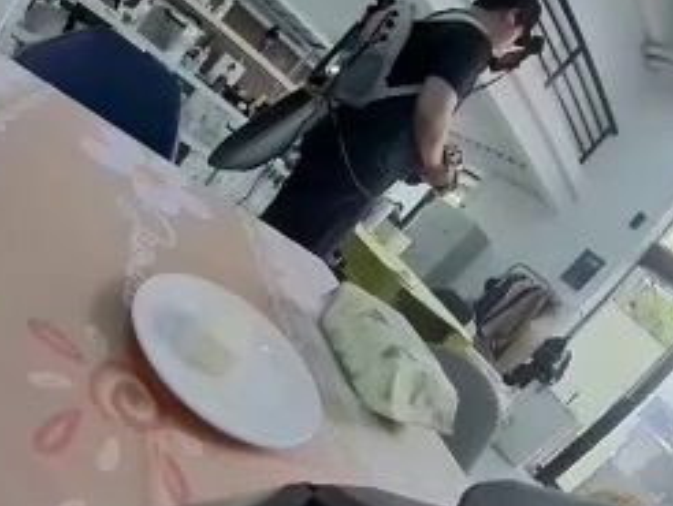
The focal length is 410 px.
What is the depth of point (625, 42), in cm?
345.0
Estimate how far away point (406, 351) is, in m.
0.372
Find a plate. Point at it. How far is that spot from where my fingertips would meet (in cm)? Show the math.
Where the fingertips would meet: pixel (339, 476), depth ≈ 11.0 cm
Plate: pixel (222, 362), depth ≈ 26.8 cm
Forward = object depth − fingertip depth = 26.8 − 11.0 = 15.8 cm
Right of the fingertips ≈ -6.7 cm
Down from the fingertips ≈ -0.3 cm
Straight-line distance = √(forward² + right² + down²) = √(15.8² + (-6.7)² + (-0.3)²) = 17.2 cm
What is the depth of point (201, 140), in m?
3.039
